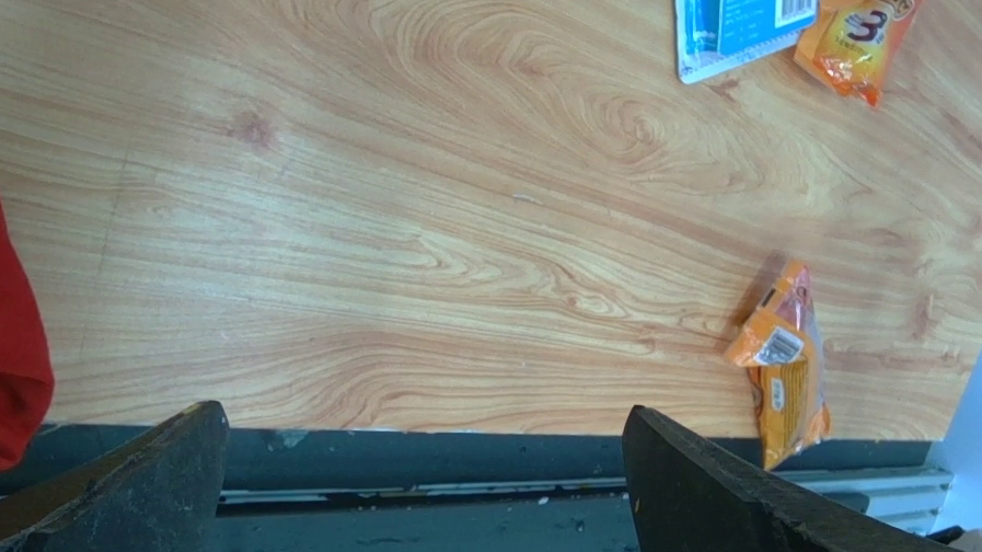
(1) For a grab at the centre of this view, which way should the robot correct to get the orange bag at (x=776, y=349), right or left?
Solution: right
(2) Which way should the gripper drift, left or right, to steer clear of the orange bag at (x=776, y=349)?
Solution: left
